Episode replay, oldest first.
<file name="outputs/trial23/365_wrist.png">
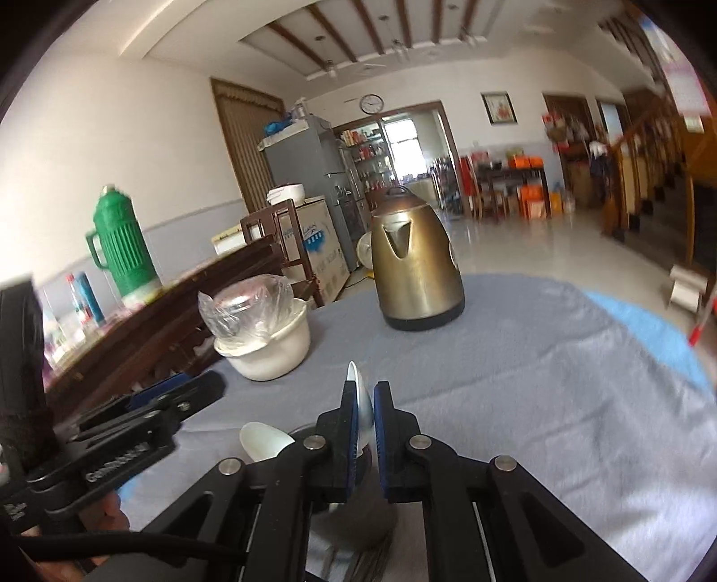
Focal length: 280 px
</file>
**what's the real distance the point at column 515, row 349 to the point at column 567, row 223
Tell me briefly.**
Roughly 3.58 meters.

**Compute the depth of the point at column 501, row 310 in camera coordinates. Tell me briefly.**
0.43 meters from the camera.

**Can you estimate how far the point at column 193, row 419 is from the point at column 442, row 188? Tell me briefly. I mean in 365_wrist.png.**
4.74 meters or so.

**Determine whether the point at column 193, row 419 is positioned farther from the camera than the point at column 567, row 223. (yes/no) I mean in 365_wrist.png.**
No.

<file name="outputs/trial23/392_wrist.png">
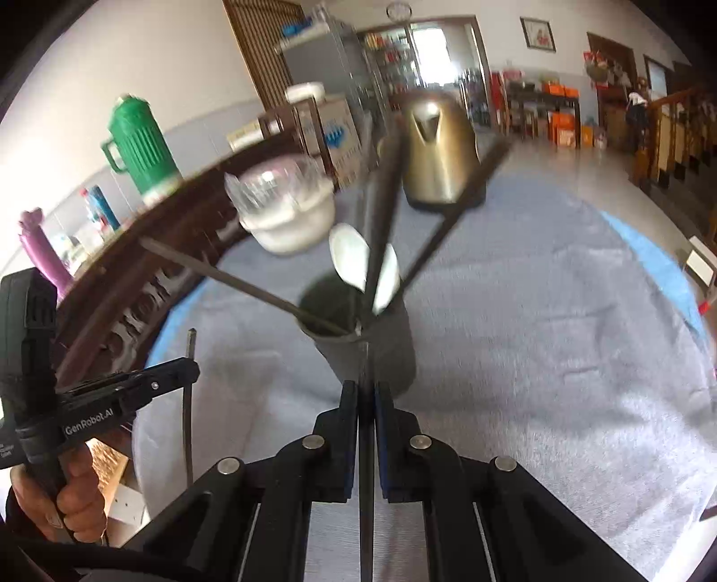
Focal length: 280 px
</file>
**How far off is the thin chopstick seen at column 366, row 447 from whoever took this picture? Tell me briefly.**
Roughly 0.11 meters.

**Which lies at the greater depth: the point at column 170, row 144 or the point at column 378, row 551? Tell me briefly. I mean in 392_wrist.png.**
The point at column 170, row 144, by depth.

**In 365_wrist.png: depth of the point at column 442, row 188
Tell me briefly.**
About 4.18 meters.

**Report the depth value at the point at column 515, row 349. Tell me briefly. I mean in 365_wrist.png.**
Roughly 0.34 meters from the viewpoint.

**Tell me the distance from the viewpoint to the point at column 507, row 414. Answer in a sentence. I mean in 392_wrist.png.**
I'd say 0.19 meters.

